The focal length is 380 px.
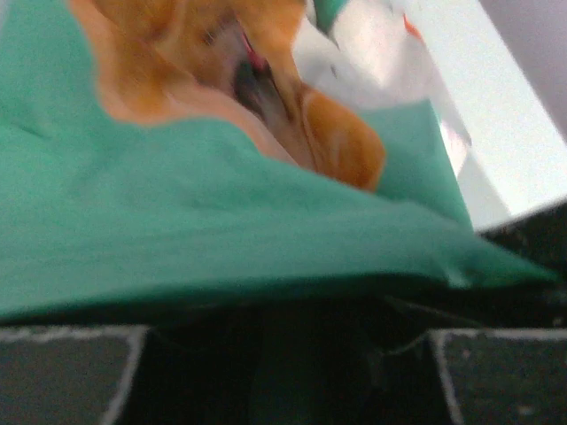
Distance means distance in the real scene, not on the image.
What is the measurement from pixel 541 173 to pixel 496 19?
0.230 metres

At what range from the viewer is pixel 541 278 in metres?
0.059

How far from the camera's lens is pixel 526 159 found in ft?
1.589

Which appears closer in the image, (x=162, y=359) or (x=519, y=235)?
(x=162, y=359)

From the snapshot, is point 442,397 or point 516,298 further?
point 516,298

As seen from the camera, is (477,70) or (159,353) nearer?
(159,353)

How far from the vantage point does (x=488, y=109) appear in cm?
46.9

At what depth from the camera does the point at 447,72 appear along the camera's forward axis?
17.67 inches

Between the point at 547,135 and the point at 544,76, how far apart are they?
0.111 m

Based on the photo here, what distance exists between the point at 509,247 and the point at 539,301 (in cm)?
1.0

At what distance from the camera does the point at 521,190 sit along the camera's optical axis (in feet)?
1.548

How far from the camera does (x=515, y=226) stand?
0.213 feet

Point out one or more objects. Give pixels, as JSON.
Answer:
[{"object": "green pouch", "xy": [146, 221]}]

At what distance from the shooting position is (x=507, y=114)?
1.583 feet

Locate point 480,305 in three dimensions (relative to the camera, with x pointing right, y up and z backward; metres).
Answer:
(0.036, -0.017, -0.067)

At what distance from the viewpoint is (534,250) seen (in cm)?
6.0

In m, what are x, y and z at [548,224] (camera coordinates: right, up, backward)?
(0.043, -0.002, -0.059)

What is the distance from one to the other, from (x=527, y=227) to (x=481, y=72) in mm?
498
